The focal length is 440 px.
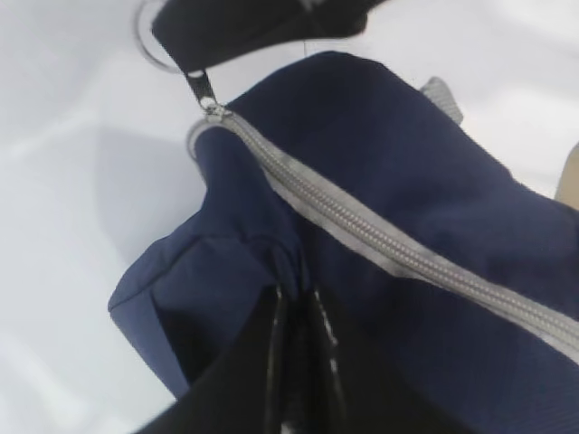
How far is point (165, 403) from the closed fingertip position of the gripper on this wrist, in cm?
25.0

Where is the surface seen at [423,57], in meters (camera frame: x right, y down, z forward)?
(0.119, -0.129, 0.397)

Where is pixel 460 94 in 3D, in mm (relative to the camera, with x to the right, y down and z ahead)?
(149, -94, 392)

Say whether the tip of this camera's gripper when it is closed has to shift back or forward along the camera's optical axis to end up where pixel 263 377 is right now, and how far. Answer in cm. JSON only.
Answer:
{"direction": "back", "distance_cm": 4.5}

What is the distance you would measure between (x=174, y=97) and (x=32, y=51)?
4.53 inches

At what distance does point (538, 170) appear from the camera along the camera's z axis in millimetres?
383

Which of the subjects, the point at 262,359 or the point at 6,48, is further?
the point at 6,48

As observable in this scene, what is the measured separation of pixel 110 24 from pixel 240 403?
1.233ft

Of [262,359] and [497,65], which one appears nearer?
[262,359]

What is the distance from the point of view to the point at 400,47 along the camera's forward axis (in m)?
0.397

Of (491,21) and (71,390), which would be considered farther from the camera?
(491,21)

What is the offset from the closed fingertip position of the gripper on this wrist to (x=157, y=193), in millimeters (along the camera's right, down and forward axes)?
(-106, -38, 231)

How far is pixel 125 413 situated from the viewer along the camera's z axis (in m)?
0.321

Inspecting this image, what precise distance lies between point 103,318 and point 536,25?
449 mm

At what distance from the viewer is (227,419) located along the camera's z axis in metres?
0.063

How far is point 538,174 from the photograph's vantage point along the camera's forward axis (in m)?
0.383

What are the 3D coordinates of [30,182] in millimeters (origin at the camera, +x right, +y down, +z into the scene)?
(-198, -15, 342)

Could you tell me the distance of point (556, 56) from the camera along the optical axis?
0.408m

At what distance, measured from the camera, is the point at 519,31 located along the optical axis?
0.410 m

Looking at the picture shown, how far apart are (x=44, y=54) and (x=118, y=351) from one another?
0.240 meters

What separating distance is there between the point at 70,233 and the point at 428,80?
1.054ft

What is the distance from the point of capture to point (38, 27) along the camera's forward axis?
36.0cm

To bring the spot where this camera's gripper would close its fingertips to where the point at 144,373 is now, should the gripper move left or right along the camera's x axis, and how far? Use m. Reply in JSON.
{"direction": "left", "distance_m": 0.108}

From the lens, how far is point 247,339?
89 millimetres

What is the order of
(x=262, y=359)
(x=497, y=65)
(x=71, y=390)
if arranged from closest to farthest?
1. (x=262, y=359)
2. (x=71, y=390)
3. (x=497, y=65)

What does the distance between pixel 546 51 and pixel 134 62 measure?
36.4 centimetres

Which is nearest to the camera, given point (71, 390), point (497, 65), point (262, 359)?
point (262, 359)
